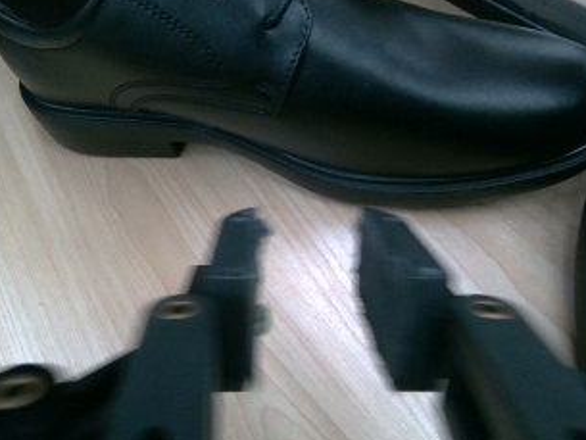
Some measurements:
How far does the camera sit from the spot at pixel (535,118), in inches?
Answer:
6.4
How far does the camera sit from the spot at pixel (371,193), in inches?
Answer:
7.4
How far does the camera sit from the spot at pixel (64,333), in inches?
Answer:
7.3
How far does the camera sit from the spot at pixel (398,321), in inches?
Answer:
3.1
